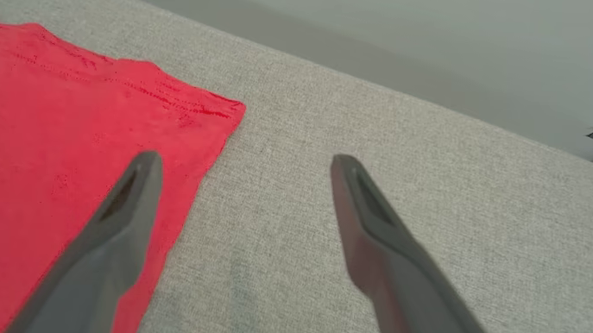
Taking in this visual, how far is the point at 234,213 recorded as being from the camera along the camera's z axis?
0.247 m

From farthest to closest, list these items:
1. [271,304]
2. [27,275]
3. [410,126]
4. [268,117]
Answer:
[410,126], [268,117], [271,304], [27,275]

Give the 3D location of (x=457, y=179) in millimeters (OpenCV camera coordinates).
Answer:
(105, 7, 302)

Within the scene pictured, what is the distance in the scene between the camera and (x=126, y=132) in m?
0.244

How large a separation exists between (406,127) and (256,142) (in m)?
0.110

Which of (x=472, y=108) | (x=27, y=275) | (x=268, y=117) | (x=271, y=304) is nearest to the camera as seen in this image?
(x=27, y=275)

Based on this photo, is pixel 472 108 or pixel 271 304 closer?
pixel 271 304

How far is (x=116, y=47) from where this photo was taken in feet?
0.877

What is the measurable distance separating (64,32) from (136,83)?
66 millimetres

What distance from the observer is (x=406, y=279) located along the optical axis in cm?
7.8

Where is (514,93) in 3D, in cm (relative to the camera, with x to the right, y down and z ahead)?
(26.4, -9.1, 55.7)

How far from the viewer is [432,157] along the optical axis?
0.304m

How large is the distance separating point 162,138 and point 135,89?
1.56 inches

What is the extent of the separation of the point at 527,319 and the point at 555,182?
0.105 metres

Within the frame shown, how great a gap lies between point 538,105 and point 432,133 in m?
0.328

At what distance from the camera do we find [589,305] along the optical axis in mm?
295

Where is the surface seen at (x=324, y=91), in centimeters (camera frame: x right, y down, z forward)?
(1.9, -5.4, 30.3)

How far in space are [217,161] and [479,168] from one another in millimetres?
180

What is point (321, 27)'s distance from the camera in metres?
0.539

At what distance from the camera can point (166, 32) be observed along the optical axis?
0.285 metres

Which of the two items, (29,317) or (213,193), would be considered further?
(213,193)

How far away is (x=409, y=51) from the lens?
0.538m

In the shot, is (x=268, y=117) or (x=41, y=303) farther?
(x=268, y=117)
